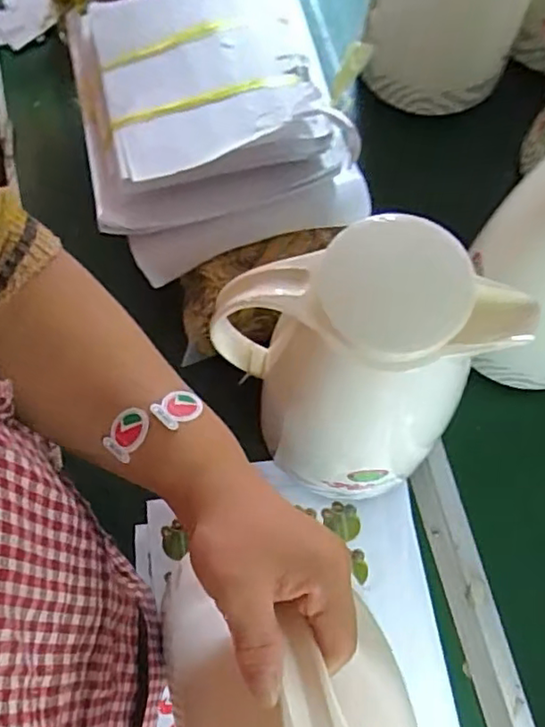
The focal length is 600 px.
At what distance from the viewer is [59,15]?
0.756m

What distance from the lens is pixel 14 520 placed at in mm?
246

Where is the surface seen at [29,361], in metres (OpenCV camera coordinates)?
(-0.128, 0.003, 0.314)

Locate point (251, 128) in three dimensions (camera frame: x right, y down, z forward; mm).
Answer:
(-22, -192, 566)

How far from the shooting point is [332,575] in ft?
0.882

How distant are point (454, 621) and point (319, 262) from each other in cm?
35.3

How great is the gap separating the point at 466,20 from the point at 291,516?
2.025 feet

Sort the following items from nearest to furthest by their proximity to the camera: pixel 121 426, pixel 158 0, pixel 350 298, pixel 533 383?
1. pixel 121 426
2. pixel 350 298
3. pixel 533 383
4. pixel 158 0

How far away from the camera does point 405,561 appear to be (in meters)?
0.559

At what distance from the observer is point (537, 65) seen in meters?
0.765

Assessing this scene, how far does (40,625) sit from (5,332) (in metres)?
0.151

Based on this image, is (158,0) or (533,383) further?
(158,0)

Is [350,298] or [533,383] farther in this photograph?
[533,383]

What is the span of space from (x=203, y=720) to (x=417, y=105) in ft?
2.209

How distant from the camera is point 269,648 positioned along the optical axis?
0.259m

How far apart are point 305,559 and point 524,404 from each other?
417 millimetres

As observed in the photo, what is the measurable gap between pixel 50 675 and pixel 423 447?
14.56 inches

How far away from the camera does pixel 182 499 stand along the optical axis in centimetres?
29.8

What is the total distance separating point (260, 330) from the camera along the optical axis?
0.590 meters

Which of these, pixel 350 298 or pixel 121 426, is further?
pixel 350 298

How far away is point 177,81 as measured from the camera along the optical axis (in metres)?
0.607

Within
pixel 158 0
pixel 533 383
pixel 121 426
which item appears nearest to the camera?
pixel 121 426

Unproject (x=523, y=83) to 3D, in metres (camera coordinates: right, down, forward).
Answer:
(0.286, -0.308, 0.788)
